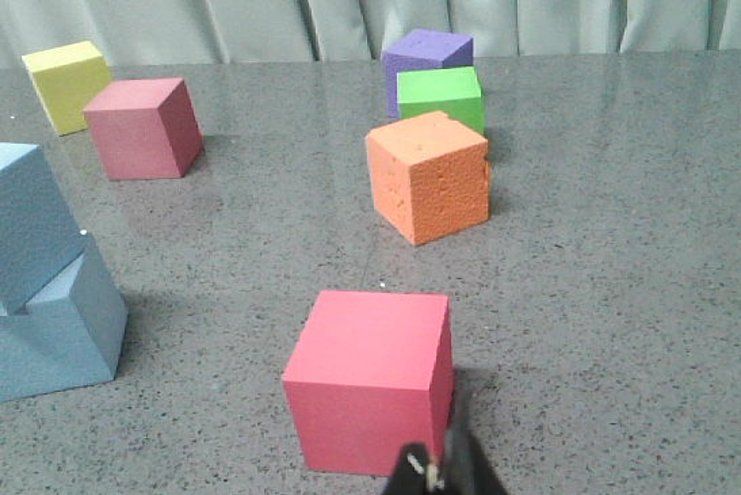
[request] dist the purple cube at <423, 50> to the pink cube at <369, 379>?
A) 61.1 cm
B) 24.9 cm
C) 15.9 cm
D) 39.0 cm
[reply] D
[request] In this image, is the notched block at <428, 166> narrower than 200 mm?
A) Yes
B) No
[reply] A
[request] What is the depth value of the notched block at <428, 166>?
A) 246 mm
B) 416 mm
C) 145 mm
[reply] B
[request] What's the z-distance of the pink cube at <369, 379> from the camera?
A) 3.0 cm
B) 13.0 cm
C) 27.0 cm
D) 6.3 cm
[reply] C
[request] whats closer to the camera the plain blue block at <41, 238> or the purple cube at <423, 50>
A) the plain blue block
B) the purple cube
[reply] A
